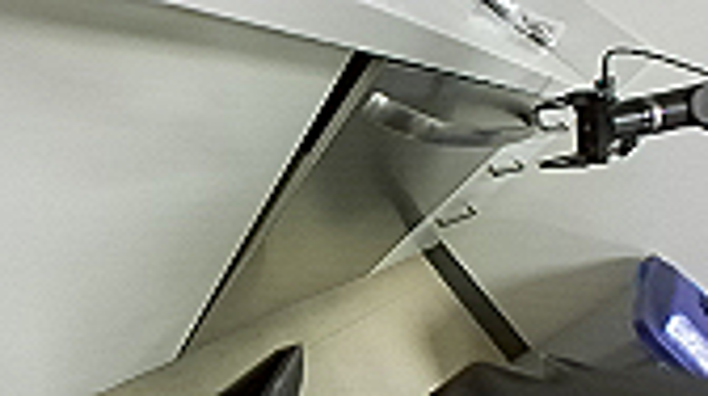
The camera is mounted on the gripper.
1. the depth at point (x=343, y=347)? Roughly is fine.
It's about 1129 mm away.
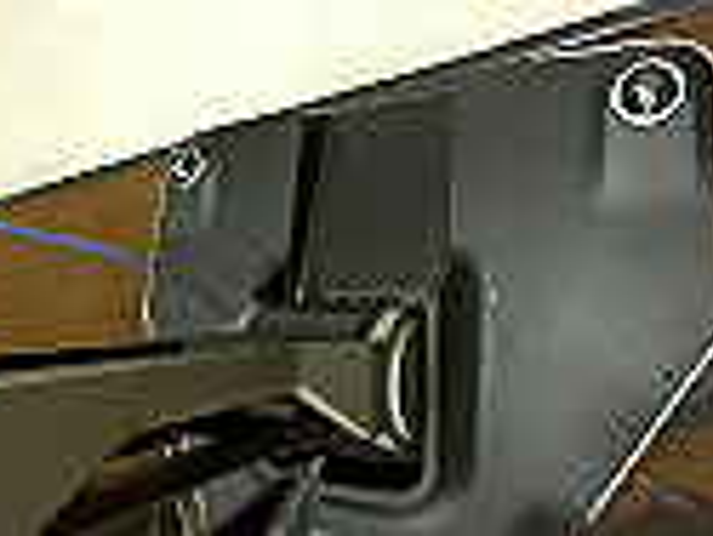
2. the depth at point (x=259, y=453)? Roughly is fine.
It's about 326 mm away.
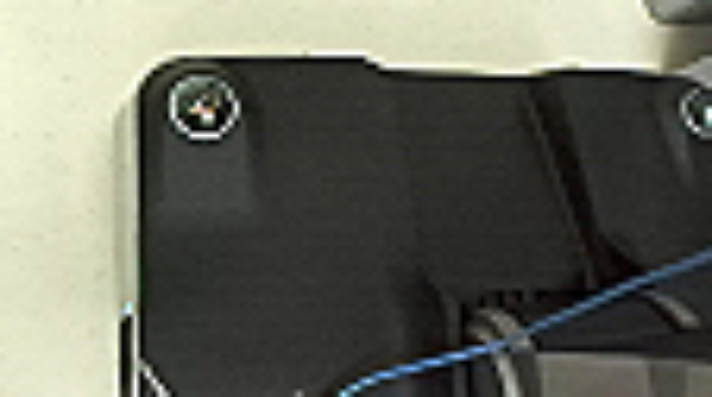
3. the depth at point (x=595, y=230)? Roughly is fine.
It's about 544 mm away.
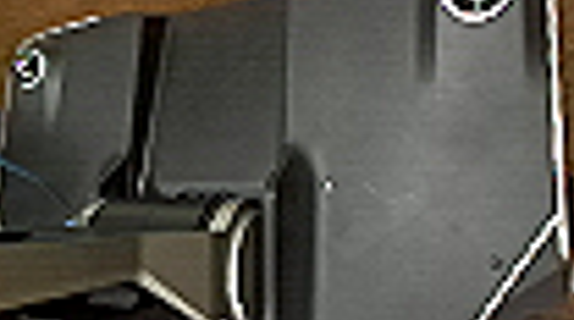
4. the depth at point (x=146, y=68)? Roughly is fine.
It's about 592 mm away.
